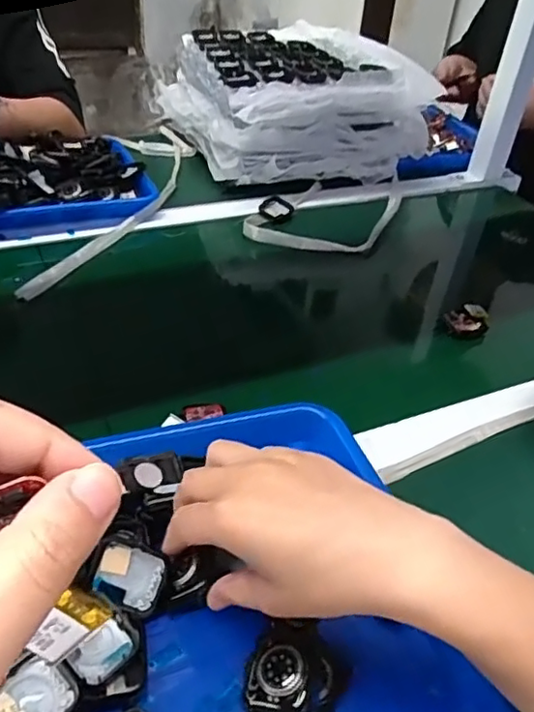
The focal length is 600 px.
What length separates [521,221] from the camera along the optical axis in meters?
1.137

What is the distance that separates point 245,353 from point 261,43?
1.213 metres

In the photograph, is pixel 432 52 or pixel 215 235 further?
pixel 432 52

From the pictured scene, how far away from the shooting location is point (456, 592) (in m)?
0.257

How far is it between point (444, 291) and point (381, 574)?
2.830 ft

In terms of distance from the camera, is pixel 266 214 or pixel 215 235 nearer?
pixel 266 214

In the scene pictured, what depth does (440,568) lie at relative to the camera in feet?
0.854

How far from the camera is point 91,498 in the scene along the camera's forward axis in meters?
0.137

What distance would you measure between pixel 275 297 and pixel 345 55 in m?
1.163

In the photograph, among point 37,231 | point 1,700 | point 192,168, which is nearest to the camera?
point 1,700

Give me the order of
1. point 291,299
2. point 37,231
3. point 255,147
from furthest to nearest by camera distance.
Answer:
point 291,299, point 255,147, point 37,231

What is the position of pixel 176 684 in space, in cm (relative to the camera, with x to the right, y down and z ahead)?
(-4.7, 16.9, 30.7)

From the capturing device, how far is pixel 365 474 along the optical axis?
408 millimetres

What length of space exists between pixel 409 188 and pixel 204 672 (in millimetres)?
740

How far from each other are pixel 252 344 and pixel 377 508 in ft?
5.867

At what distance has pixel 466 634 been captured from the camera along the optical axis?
0.254 m

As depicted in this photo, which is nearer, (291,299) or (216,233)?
(216,233)

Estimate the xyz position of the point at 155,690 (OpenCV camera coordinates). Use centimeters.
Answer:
(-5.7, 16.9, 30.2)

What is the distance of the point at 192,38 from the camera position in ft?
3.099

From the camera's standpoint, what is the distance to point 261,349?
2061 millimetres

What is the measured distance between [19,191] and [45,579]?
688mm

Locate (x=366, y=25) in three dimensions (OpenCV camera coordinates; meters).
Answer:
(0.266, -0.885, 1.616)

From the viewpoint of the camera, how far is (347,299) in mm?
1937
